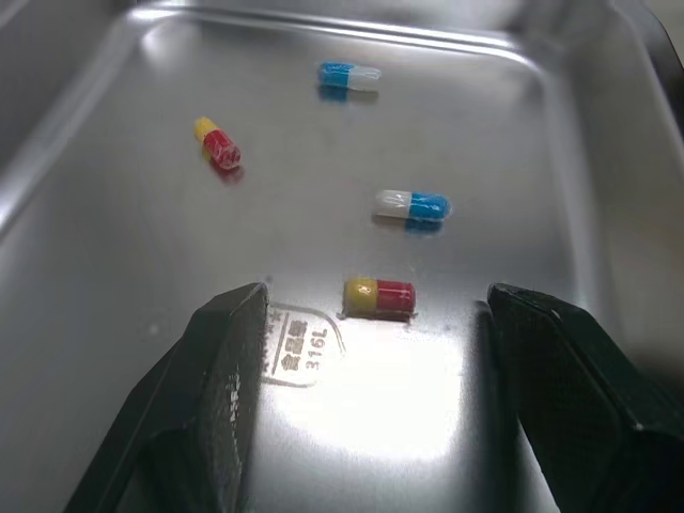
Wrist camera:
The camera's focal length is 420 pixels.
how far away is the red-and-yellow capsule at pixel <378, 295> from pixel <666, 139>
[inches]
Approx. 3.4 in
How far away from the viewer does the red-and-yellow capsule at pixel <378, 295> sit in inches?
Approx. 4.0 in
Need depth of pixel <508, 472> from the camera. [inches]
Approx. 3.3 in
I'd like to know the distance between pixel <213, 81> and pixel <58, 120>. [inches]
Approx. 2.0 in
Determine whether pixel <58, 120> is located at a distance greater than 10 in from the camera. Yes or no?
No
